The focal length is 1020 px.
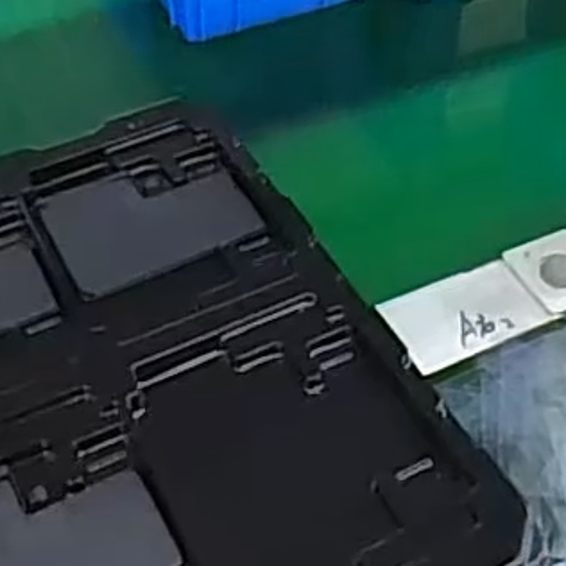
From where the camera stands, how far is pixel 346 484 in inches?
15.24

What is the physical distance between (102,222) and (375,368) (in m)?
0.146

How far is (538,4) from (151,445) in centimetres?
44.1

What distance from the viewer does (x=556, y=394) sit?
1.454 feet

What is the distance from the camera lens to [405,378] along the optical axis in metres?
0.413

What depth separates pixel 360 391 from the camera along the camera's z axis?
0.414m

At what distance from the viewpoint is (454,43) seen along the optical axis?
2.200ft

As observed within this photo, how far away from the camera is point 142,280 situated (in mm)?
450

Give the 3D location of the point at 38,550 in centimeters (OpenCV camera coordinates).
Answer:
(-8.7, 9.5, 36.9)

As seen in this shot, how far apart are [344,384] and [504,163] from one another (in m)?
0.400

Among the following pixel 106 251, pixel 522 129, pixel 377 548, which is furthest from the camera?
pixel 522 129

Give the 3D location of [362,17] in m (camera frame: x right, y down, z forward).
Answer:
(0.052, -0.175, 0.664)

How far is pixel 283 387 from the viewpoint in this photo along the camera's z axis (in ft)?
1.375

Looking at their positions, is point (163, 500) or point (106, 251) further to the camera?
point (106, 251)

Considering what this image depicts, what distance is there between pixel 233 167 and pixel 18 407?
0.536 feet

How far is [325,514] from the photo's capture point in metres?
0.378

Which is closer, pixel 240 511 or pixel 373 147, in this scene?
pixel 240 511

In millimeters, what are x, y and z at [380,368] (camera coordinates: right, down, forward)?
(39, 34, 417)

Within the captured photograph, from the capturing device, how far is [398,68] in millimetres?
680

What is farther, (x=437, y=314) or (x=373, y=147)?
(x=373, y=147)

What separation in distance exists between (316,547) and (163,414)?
3.17 inches

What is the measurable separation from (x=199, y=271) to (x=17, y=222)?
9.2 cm

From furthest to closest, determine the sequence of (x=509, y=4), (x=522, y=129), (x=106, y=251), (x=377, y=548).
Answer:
(x=522, y=129) → (x=509, y=4) → (x=106, y=251) → (x=377, y=548)
